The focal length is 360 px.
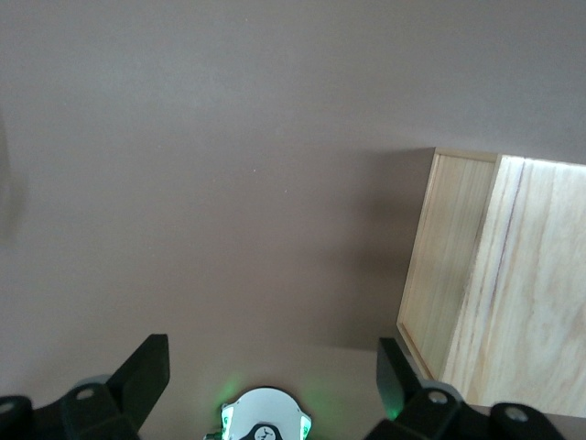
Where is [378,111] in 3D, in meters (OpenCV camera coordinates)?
(0.140, -0.191, 0.601)

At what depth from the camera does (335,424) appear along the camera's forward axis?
75.3 cm

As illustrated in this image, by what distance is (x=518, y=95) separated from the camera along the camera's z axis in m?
0.594

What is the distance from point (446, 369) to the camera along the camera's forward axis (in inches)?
18.84

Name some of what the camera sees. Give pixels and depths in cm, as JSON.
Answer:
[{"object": "wooden box", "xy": [514, 285], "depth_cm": 44.9}]

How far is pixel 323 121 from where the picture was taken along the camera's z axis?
60.5 centimetres

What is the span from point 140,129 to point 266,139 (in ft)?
0.718

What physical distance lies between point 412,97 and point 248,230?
36.6 cm

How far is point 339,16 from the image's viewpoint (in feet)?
1.856

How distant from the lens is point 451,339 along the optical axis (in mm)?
470

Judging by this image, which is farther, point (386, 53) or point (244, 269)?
point (244, 269)

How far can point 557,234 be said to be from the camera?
432 mm

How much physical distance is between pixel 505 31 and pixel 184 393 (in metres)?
0.894

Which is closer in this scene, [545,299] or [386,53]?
[545,299]

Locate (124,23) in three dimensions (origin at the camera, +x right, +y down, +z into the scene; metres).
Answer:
(-0.277, -0.325, 0.569)

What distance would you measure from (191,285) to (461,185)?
19.66 inches

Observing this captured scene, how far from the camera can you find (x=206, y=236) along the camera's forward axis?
655mm
